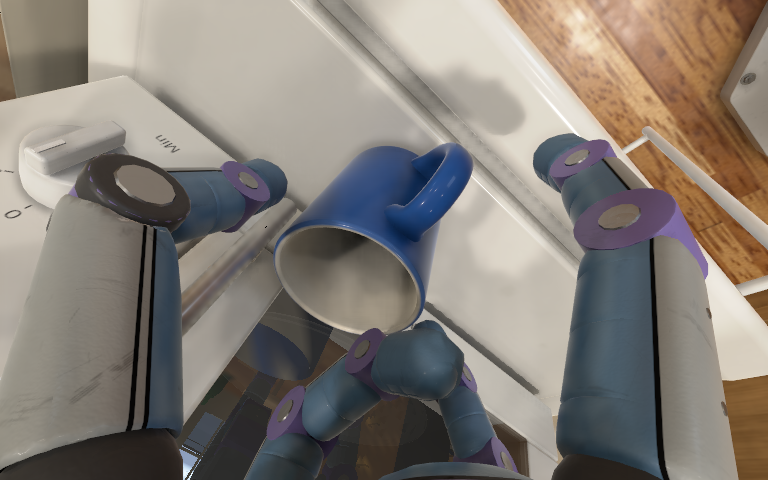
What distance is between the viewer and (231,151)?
0.241 metres

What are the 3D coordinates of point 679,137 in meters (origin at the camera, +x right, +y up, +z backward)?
(0.830, 0.288, -0.854)

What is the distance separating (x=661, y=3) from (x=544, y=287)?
91.7 cm

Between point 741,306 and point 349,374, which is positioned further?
point 741,306

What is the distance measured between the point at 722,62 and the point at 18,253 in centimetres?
123.4

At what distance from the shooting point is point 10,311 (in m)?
0.118

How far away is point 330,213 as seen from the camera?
13.4 cm

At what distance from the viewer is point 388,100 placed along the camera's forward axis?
0.185m

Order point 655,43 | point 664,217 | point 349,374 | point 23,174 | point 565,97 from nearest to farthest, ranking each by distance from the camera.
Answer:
point 664,217
point 349,374
point 23,174
point 565,97
point 655,43

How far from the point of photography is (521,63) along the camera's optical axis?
0.524 ft

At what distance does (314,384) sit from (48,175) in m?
0.144

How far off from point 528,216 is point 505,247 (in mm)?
27

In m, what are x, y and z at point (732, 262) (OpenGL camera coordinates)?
(1.172, -0.076, -1.023)

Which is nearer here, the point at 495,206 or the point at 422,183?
the point at 422,183

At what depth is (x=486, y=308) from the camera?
0.885 feet

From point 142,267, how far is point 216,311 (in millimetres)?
116

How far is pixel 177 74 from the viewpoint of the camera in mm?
213

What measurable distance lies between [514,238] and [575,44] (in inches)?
34.25

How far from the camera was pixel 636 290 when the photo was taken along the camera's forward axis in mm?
60

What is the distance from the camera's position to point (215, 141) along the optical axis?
24.0 centimetres

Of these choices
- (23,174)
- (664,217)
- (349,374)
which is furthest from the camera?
(23,174)

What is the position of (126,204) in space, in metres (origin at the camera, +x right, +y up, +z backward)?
(-0.057, 0.008, -0.067)

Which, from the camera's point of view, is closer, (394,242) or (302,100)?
(394,242)
